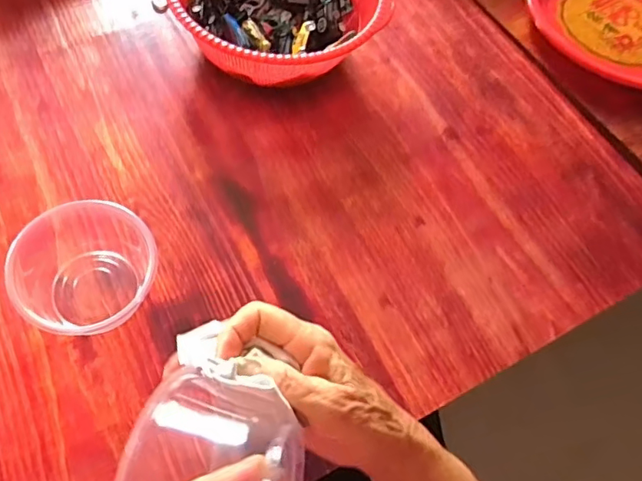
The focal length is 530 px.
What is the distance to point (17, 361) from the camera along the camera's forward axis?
41.5cm

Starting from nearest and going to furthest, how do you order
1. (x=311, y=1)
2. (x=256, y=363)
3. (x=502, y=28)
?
(x=256, y=363) → (x=311, y=1) → (x=502, y=28)

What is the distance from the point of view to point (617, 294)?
0.558m

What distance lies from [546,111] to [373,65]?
0.680 feet

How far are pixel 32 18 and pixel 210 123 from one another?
26.2cm

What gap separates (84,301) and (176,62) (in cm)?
29.9

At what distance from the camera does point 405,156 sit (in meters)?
0.586

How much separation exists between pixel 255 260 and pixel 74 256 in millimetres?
168

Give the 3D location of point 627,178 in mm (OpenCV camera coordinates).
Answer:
(335, -70, 625)

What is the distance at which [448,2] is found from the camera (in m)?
0.704

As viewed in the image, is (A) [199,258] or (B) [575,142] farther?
(B) [575,142]

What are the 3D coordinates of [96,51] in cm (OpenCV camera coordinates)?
(-25.9, -21.8, 57.7)

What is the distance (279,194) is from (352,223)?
0.080m

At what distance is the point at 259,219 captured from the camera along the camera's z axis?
0.516 meters

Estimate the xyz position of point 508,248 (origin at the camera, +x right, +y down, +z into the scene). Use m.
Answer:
(0.186, 0.007, 0.555)

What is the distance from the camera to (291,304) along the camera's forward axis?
1.606 ft

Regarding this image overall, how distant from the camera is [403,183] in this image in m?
0.567

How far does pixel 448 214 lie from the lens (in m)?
0.560

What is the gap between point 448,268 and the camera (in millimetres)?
532

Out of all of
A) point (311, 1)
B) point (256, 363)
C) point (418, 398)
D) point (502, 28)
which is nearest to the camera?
point (256, 363)

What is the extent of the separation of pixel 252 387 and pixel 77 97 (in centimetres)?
42.6

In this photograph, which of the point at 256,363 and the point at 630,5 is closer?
the point at 256,363
